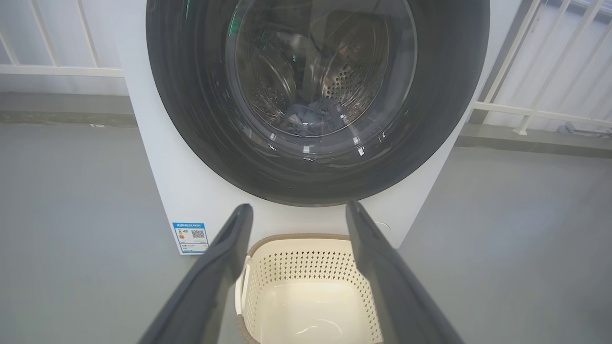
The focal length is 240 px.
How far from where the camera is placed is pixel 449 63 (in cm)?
33.3

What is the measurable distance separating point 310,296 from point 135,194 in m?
0.60

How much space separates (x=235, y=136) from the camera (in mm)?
375

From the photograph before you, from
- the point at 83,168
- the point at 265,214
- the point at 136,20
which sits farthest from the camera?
the point at 83,168

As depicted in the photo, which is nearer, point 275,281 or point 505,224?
point 275,281

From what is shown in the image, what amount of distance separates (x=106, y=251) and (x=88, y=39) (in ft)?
2.57

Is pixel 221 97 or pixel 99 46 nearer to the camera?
pixel 221 97

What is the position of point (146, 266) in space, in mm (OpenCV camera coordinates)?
(-373, 231, 539)

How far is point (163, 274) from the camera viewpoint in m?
0.53

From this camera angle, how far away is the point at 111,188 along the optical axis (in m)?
0.72

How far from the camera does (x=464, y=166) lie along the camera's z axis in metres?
1.17

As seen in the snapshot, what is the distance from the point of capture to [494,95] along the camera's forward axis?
1.40m

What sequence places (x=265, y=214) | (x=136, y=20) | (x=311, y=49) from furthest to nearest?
1. (x=265, y=214)
2. (x=311, y=49)
3. (x=136, y=20)

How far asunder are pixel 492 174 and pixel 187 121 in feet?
4.43

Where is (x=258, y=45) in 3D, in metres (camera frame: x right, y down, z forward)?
(-0.073, -0.191, 0.360)

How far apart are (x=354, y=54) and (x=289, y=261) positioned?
1.429 feet

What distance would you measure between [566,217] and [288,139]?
1.21 m

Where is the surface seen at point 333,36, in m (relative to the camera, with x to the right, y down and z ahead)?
(0.045, -0.208, 0.365)

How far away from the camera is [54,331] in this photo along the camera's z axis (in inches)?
15.95

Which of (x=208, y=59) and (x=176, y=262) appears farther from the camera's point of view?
(x=176, y=262)

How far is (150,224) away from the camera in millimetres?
637

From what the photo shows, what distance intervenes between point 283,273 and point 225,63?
442 mm

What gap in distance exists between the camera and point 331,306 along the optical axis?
0.51 m
